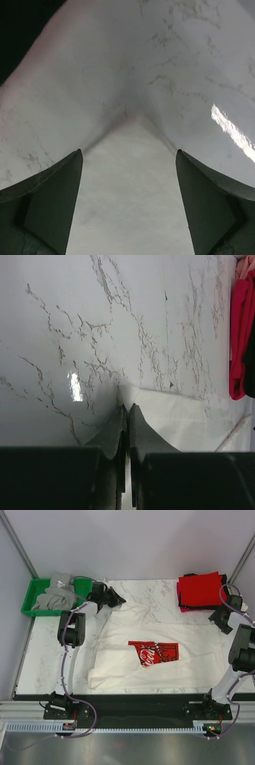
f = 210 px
Q1. how far r the fingers from the white cloth at pixel 127,192
A1. about 59 mm

